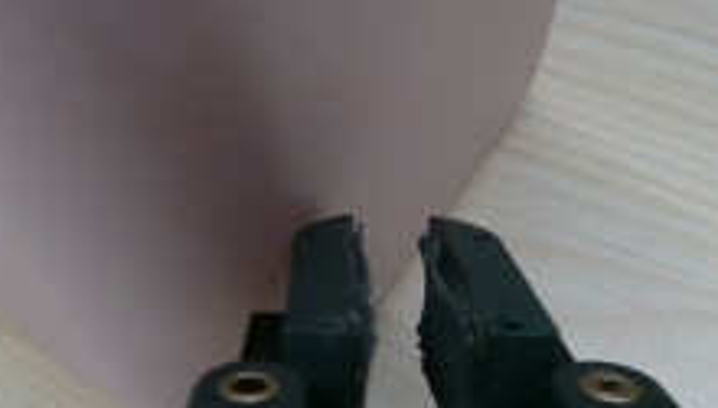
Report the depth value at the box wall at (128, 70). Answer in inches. 3.1 inches
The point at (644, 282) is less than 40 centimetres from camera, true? yep
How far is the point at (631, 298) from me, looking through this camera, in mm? 167 millimetres
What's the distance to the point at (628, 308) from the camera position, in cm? 16.5 centimetres
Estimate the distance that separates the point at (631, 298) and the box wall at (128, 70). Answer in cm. 13.1 centimetres
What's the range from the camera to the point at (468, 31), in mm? 139 millimetres
